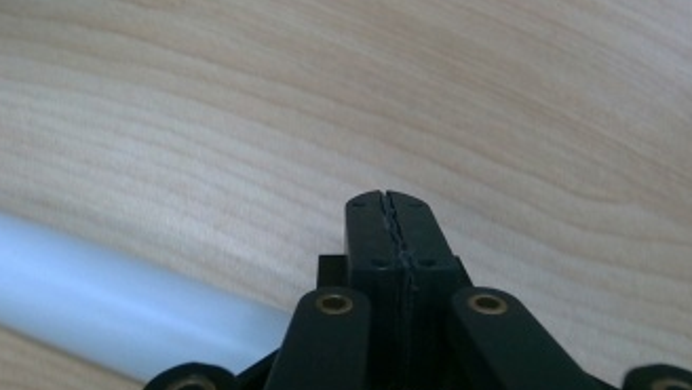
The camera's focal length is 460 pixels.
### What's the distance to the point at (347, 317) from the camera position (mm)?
70 mm from the camera.

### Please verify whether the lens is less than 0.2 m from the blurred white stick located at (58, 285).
Yes

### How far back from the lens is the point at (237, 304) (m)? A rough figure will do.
0.12 m.

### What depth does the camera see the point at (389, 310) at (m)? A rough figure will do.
The depth is 0.08 m.

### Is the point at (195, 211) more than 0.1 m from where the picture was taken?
Yes

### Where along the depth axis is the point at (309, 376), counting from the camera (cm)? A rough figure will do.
About 6 cm from the camera.

